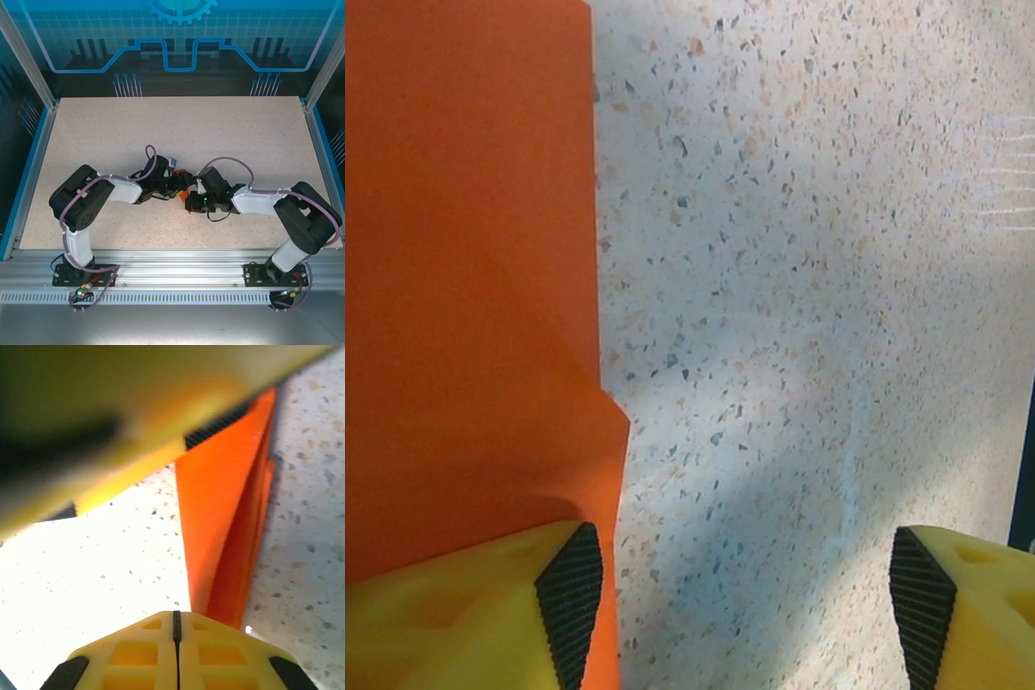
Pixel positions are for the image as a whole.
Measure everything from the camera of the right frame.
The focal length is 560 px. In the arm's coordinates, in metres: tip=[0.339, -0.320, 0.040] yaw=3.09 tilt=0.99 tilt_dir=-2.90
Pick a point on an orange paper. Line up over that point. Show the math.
Orange paper: pixel (421, 287)
Going straight down, the gripper lands at: (622, 500)
Gap right in the picture ≈ -0.034 m
Gap up in the picture ≈ 0.045 m
Picture right, in the arm's axes = (cos(yaw), sin(yaw)) = (cos(3.09), sin(3.09)) = (-0.999, 0.052)
Picture up, in the arm's axes = (-sin(yaw), cos(yaw)) = (-0.052, -0.999)
Move = gap right × picture right + gap up × picture up = -0.034 × (-0.999, 0.052) + 0.045 × (-0.052, -0.999) = (0.032, -0.047) m
Target = tip + move = (0.339, -0.320) + (0.032, -0.047) = (0.371, -0.367) m
Length of the move = √(0.032² + (-0.047)²) = 0.057 m
Lined up to begin with (within 0.02 m)? 0.057 ≥ 0.02, so no
